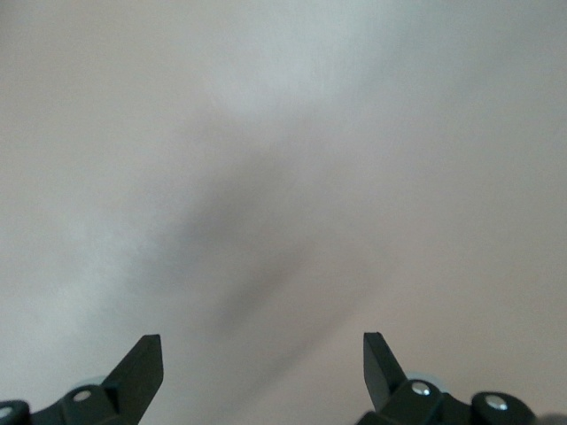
**Give the depth of point (115, 174) relative to the camera.
[1] 363 millimeters
[2] 80 millimeters
[3] 170 millimeters**
1

**How far is point (115, 174) from point (378, 70)?
[1] 293 millimeters
[2] 138 millimeters**
1

**For this image, is point (335, 165) less than 640 millimeters away from the camera?
[1] No
[2] Yes**
2

**How far apart, point to point, are point (335, 165) and point (484, 138)?
[1] 229 millimeters
[2] 114 millimeters
[3] 162 millimeters
[4] 325 millimeters**
3

